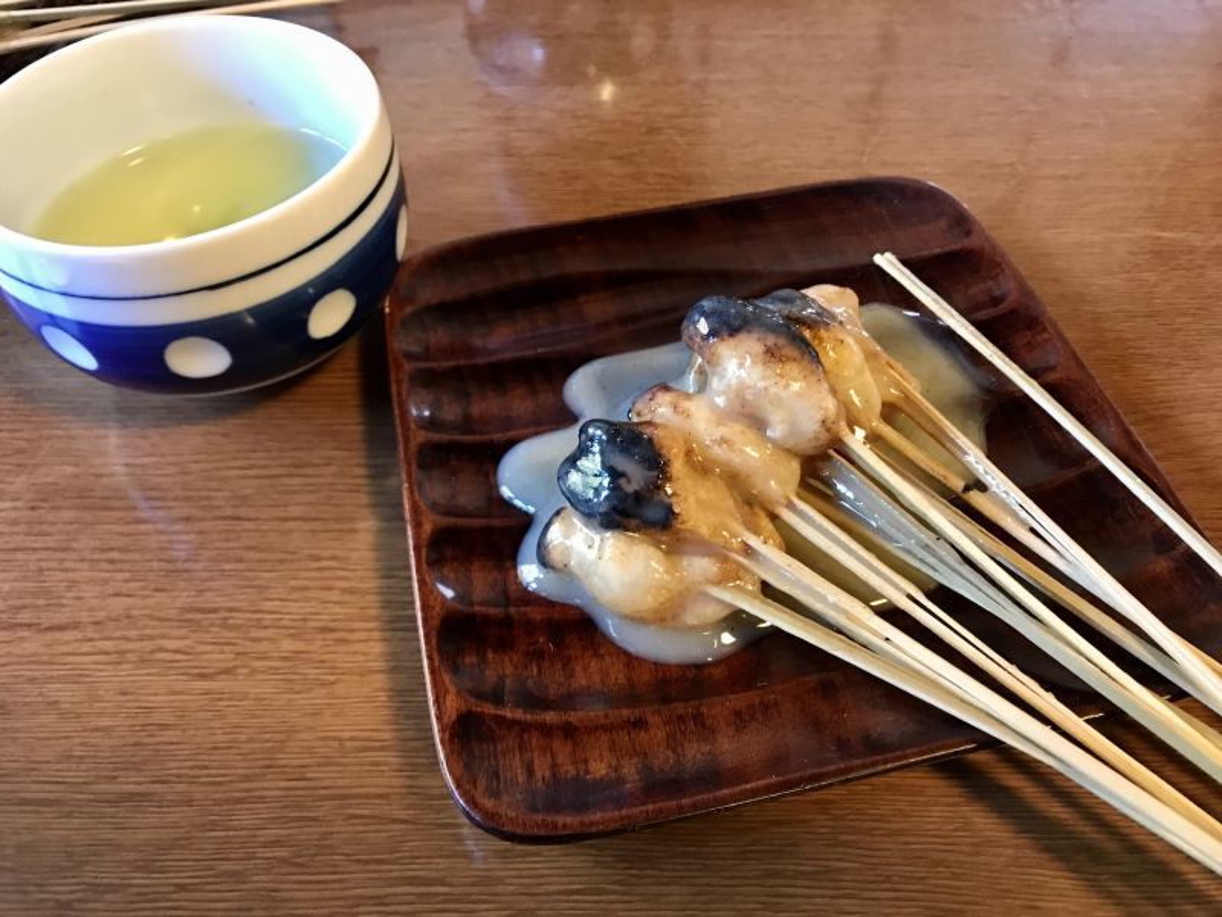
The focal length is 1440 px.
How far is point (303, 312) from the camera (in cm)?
29.9
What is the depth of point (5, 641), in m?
0.291
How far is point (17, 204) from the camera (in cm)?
30.9
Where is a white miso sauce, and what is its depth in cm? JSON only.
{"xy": [680, 373], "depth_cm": 32.0}
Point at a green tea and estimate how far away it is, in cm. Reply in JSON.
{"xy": [187, 185], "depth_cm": 32.7}
